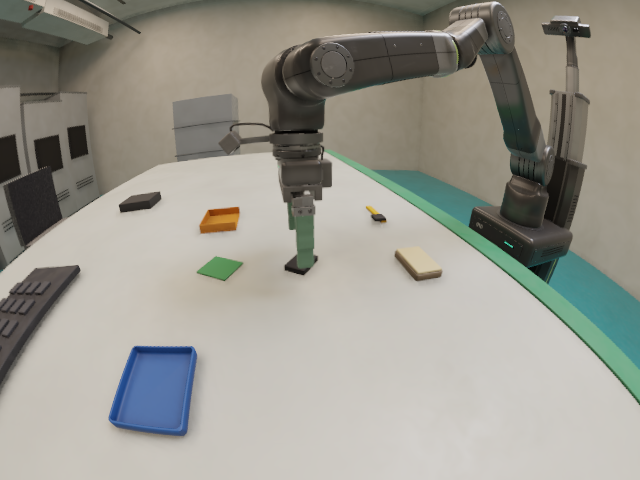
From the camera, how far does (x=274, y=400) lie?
20.1 centimetres

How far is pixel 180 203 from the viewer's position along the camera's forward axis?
708mm

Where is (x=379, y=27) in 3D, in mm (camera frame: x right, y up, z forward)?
(1171, 4184, 3828)

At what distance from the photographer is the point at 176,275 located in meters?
0.373

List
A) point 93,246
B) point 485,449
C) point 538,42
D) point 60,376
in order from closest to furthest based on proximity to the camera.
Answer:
point 485,449 → point 60,376 → point 93,246 → point 538,42

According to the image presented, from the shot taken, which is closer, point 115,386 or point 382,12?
point 115,386

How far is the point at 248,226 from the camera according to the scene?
547 mm

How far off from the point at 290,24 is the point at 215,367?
526.9 centimetres

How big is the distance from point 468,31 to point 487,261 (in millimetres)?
393

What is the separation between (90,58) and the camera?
279.6 cm

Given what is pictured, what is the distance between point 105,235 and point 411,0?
223.17 inches

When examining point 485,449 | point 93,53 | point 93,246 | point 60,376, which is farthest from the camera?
point 93,53

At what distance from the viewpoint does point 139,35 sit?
2.955 meters

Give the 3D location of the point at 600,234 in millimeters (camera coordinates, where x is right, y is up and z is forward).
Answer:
(2990, 59, 1603)

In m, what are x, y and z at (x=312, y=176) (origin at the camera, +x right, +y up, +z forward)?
(-0.009, 0.072, 0.289)

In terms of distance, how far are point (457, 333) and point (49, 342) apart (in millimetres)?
546

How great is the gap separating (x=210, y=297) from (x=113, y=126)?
220.33 inches

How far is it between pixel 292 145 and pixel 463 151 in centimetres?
453.3

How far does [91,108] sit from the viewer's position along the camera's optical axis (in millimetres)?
3293

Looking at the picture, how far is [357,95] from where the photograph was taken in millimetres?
4430

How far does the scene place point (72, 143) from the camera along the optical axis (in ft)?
8.844

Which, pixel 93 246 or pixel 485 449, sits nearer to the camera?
pixel 485 449

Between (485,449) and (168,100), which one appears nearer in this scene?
(485,449)
